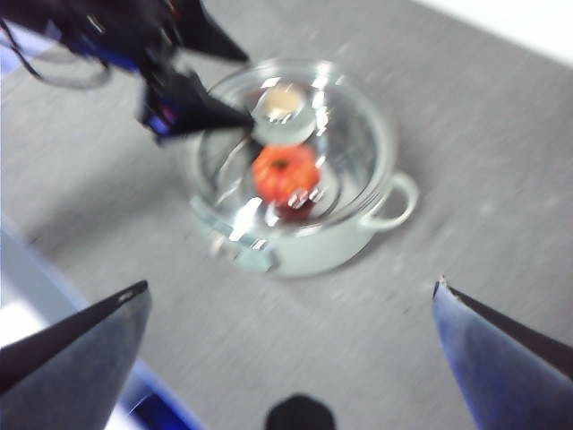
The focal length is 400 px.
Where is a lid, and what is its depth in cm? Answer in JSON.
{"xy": [297, 98], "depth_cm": 40.7}
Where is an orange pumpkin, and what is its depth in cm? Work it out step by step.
Pixel: (285, 170)
Edge pixels: (254, 180), (316, 166)
Apparent span = √((316 − 254)² + (180 − 166)²) = 64 px
Real span ≈ 7.6 cm
Distance from the camera = focal length × real span ÷ apparent span = 400 × 7.6 ÷ 64 = 47.5 cm
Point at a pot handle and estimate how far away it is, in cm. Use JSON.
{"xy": [400, 183], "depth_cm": 43.6}
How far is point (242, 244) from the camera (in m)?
0.422
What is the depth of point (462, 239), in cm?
52.7
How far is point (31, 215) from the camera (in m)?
0.574
